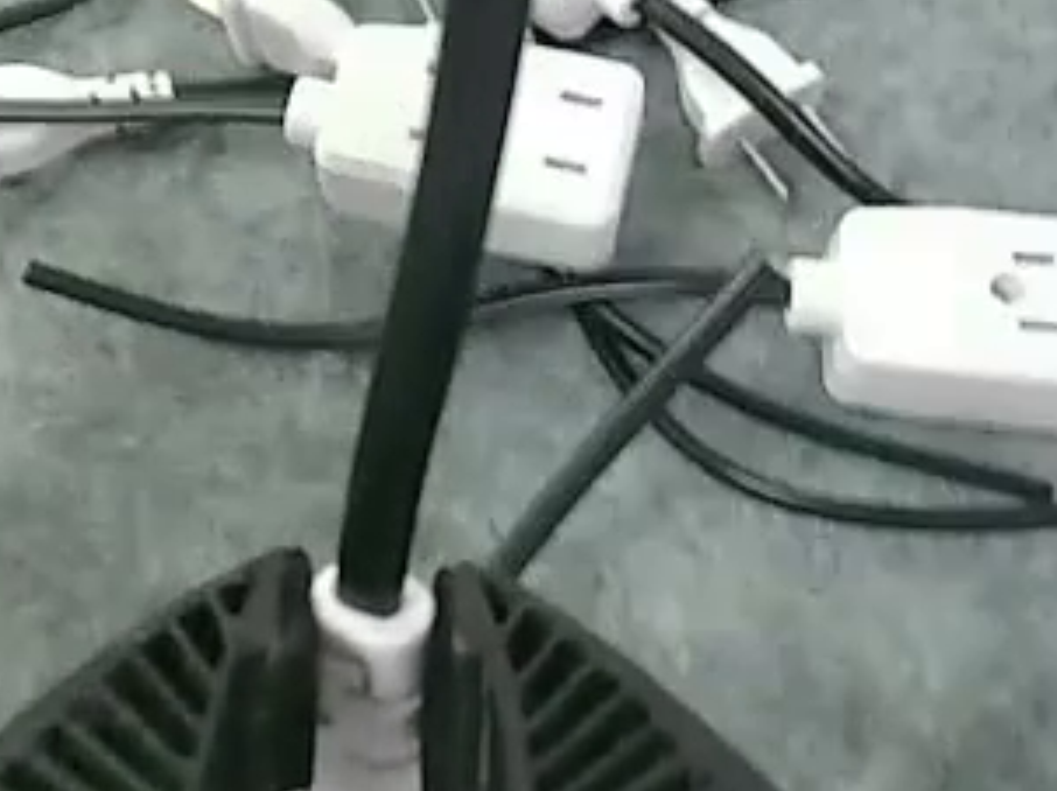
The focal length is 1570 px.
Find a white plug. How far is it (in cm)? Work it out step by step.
Location: (978, 316)
Endpoints: (971, 426), (989, 210)
Apparent size = sqrt((989 - 971)^2 + (426 - 210)^2) = 217 px
Physical size ≈ 3.4 cm
Depth = focal length * physical size / apparent size = 1570 * 3.4 / 217 = 24.6 cm
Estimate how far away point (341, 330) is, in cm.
26.8
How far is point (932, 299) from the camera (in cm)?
24.3
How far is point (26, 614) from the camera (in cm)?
24.8
